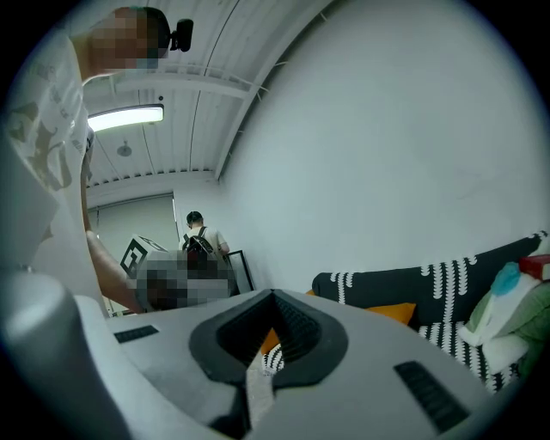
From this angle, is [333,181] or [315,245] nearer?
[333,181]

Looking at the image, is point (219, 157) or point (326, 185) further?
point (219, 157)

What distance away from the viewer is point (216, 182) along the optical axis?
2.68 metres

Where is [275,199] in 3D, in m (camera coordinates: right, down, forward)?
(-0.008, -0.230, 1.318)

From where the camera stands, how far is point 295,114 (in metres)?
0.94

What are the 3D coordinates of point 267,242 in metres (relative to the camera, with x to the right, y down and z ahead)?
(-0.102, 0.245, 1.527)

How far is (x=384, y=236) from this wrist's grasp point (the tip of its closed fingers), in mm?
766

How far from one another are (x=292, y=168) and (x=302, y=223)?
48.3cm

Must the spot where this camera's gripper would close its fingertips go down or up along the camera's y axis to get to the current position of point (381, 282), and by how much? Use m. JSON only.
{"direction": "down", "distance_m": 0.270}

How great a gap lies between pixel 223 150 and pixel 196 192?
104.0 cm

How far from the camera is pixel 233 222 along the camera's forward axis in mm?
2362

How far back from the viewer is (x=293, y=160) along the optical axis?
1.05m

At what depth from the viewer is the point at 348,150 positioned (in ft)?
2.22

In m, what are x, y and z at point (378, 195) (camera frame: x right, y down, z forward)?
(0.552, -0.145, 0.588)

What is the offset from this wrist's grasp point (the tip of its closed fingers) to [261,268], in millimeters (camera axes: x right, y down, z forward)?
(-195, 589, 1629)

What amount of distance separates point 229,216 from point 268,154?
5.535 ft

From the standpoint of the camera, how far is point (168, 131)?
4.459 feet

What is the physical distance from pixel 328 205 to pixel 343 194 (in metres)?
0.13

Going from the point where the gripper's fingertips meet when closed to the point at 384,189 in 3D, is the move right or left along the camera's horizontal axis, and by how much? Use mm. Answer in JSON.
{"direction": "right", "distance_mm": 577}

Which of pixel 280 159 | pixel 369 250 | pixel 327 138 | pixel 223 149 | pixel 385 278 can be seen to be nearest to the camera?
pixel 385 278

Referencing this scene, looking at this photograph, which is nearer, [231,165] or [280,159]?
[280,159]

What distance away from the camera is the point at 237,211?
2.14 metres

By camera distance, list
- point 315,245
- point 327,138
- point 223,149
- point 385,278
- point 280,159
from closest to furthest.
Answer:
1. point 385,278
2. point 327,138
3. point 315,245
4. point 280,159
5. point 223,149

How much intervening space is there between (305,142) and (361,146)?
450 millimetres

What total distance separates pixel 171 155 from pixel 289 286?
9.206 ft

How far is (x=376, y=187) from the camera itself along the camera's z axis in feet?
1.93

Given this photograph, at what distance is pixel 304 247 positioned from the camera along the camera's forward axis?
1.08m
